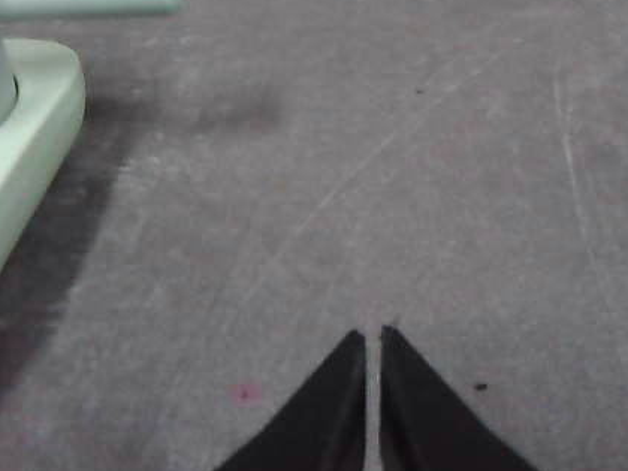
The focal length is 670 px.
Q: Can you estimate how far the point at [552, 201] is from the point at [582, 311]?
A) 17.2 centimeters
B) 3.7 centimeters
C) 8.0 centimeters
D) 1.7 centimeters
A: C
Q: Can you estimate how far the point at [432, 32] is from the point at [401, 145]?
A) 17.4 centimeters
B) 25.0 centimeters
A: A
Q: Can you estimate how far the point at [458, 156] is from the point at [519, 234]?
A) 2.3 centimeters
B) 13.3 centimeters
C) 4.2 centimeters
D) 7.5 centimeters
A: D
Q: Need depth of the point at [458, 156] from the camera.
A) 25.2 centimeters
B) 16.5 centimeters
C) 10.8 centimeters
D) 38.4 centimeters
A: D
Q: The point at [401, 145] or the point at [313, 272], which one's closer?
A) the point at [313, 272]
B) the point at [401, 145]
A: A
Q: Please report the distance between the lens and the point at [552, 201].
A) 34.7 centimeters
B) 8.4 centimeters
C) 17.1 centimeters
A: A
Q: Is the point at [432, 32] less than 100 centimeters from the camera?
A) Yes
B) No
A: A
